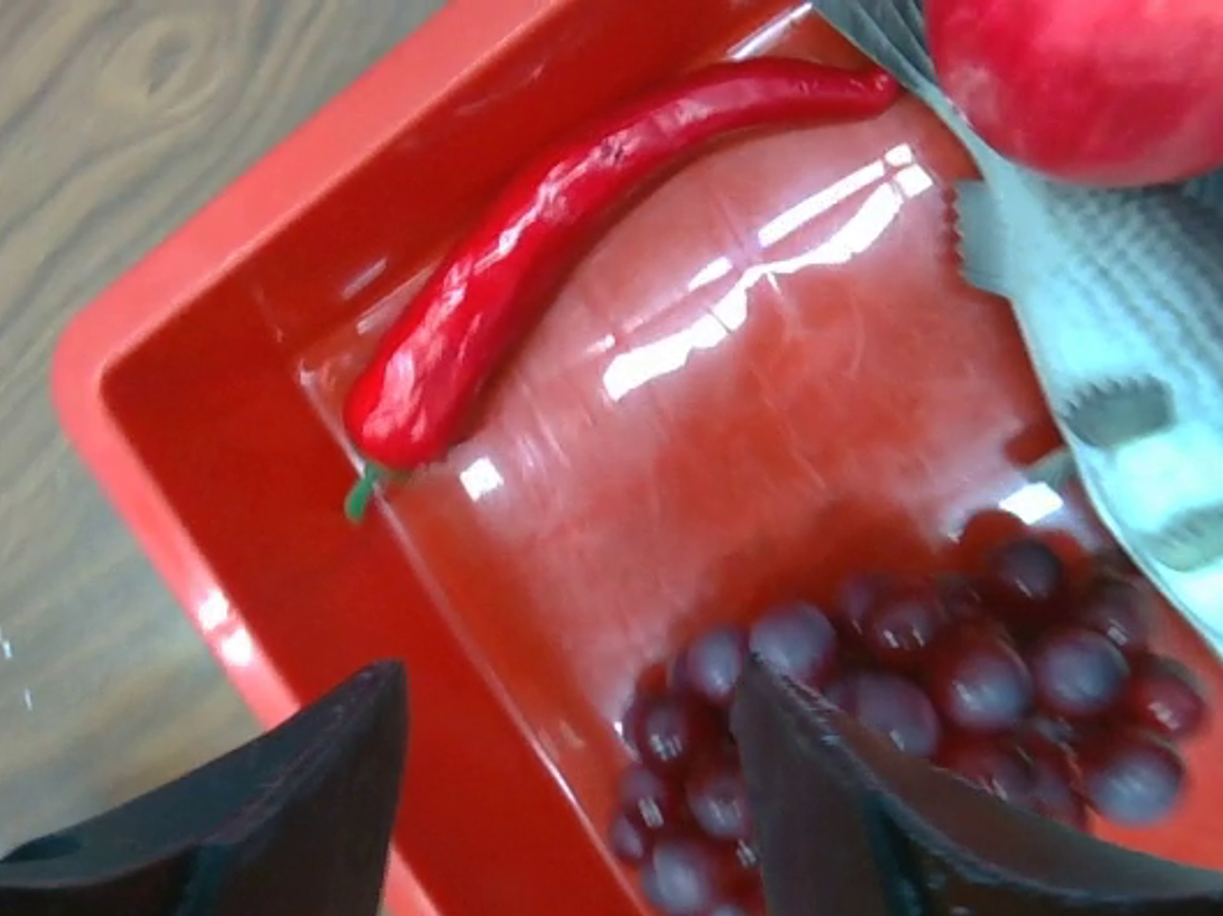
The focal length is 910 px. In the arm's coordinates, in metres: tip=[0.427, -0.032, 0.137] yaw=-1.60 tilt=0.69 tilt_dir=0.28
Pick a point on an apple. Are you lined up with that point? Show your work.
Apple: at (1092, 91)
Going straight down, the gripper lands at: (674, 543)
Offset right in the picture ≈ 0.080 m
Offset up in the picture ≈ 0.096 m
Picture right, in the arm's axes = (cos(yaw), sin(yaw)) = (cos(-1.60), sin(-1.60)) = (-0.029, -1.000)
Picture up, in the arm's axes = (-sin(yaw), cos(yaw)) = (1.000, -0.029)
Move = offset right · picture right + offset up · picture up = 0.080 · (-0.029, -1.000) + 0.096 · (1.000, -0.029) = (0.094, -0.083) m
Goal = tip + move = (0.427, -0.032) + (0.094, -0.083) = (0.521, -0.115) m
Distance to move = √(0.094² + (-0.083)²) = 0.125 m
Lined up (within 0.02 m)? 0.125 ≥ 0.02, so no
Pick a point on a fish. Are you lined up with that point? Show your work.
Fish: at (1152, 299)
Going straight down, the gripper lands at: (674, 543)
Offset right in the picture ≈ 0.104 m
Offset up in the picture ≈ 0.063 m
Picture right, in the arm's axes = (cos(yaw), sin(yaw)) = (cos(-1.60), sin(-1.60)) = (-0.029, -1.000)
Picture up, in the arm's axes = (-sin(yaw), cos(yaw)) = (1.000, -0.029)
Move = offset right · picture right + offset up · picture up = 0.104 · (-0.029, -1.000) + 0.063 · (1.000, -0.029) = (0.060, -0.106) m
Goal = tip + move = (0.427, -0.032) + (0.060, -0.106) = (0.487, -0.138) m
Distance to move = √(0.060² + (-0.106)²) = 0.122 m
Lined up (within 0.02 m)? 0.122 ≥ 0.02, so no
